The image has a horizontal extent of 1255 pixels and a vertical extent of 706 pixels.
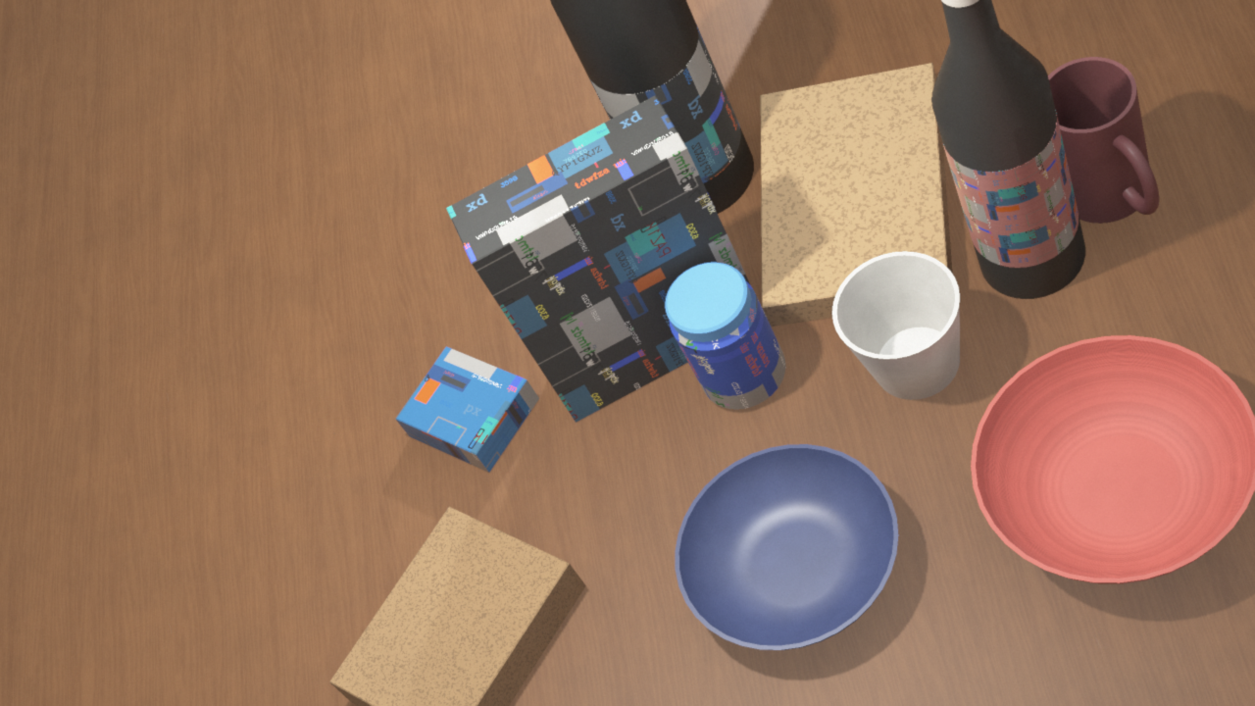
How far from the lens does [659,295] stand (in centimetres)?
139.5

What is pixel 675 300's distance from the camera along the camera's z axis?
1363mm

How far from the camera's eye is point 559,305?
136.3 cm

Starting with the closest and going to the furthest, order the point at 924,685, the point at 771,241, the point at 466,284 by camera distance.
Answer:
the point at 924,685, the point at 771,241, the point at 466,284

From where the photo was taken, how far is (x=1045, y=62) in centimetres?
151.0

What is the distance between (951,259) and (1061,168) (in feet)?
0.48

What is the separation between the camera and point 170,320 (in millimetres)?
1656

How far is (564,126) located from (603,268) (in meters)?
0.31

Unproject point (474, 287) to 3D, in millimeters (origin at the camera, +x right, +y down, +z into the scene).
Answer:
(-123, -52, 1569)

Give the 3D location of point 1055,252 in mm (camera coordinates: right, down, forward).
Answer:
(296, -70, 1360)

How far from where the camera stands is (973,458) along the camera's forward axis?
4.241ft

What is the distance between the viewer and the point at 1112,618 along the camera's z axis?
1250 mm

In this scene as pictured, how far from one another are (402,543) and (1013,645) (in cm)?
46.0

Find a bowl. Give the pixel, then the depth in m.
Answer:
(786, 547), 1.347 m

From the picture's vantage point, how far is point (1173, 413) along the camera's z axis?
4.274ft

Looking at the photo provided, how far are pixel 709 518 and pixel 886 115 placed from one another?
355mm

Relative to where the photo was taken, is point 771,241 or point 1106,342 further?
point 771,241

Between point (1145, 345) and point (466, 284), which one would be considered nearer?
point (1145, 345)
